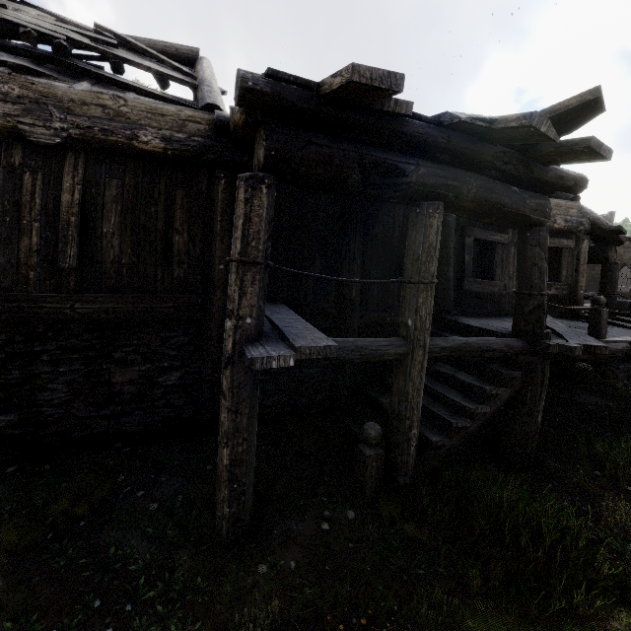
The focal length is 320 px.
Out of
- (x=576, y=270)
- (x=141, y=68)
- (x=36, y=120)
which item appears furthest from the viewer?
(x=576, y=270)

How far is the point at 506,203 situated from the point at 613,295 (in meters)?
8.24

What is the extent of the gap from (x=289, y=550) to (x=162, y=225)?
4.80m

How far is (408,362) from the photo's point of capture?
4.20 meters

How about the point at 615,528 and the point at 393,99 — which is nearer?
the point at 393,99

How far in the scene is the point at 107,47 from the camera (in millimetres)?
6070

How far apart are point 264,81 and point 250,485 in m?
4.23

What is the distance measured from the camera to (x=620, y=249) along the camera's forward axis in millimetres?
33594

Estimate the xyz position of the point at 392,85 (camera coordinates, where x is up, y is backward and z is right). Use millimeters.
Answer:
(1890, -2590, 635)

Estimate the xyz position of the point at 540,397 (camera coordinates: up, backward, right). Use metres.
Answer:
(-1.35, -5.18, 3.70)

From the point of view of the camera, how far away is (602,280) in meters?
9.77

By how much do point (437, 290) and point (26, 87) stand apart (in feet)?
24.8

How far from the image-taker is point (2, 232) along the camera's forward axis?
423 cm

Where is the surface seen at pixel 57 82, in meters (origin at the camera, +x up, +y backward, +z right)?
(3.46, -4.68, -3.83)

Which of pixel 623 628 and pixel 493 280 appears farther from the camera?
pixel 493 280

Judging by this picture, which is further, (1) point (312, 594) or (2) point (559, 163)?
(2) point (559, 163)

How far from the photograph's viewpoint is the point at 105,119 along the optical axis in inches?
177

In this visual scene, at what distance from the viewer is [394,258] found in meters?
6.56

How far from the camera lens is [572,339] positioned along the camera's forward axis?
5.24 m

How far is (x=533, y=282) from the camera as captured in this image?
4.96 metres

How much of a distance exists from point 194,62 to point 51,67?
4.13m

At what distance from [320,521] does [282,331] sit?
97.4 inches

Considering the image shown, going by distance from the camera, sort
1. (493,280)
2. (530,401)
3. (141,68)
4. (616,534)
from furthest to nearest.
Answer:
(493,280)
(141,68)
(530,401)
(616,534)
